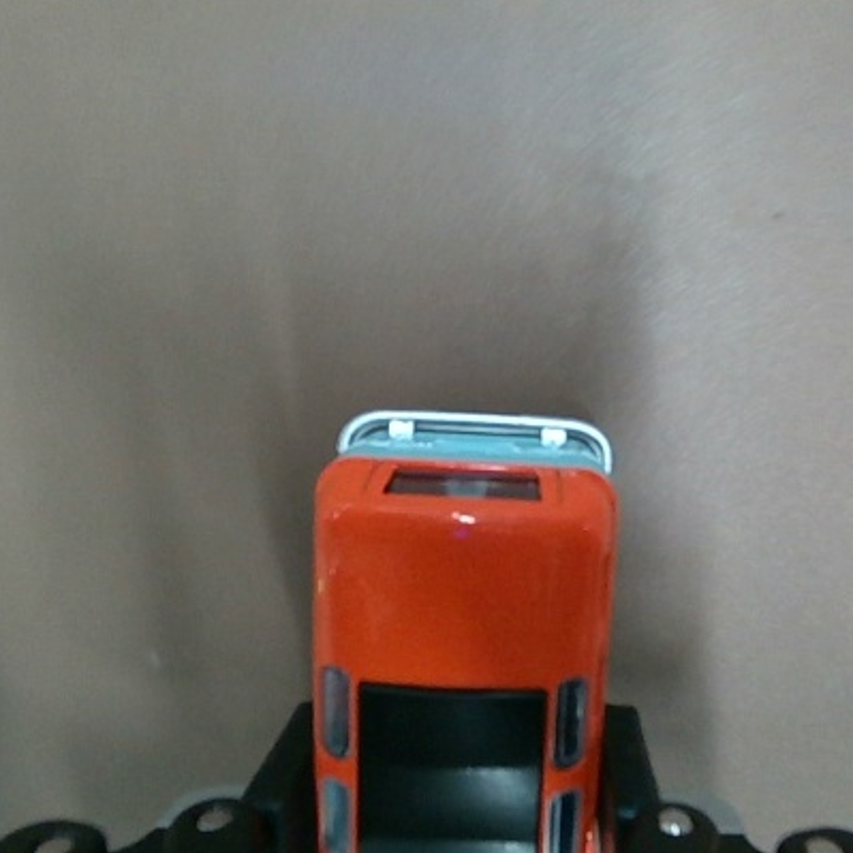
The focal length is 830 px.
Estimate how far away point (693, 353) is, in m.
0.169
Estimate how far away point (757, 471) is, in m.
0.173
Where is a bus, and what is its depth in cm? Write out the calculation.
Location: (467, 524)
Opposite edges: (314, 685), (603, 689)
Size in the image = √((603 - 314)² + (689 - 685)²) = 289 px
Actual size ≈ 4.4 cm
Distance from the camera = focal length × actual size / size in the image = 830 × 4.4 / 289 = 12.6 cm
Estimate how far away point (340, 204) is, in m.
0.163
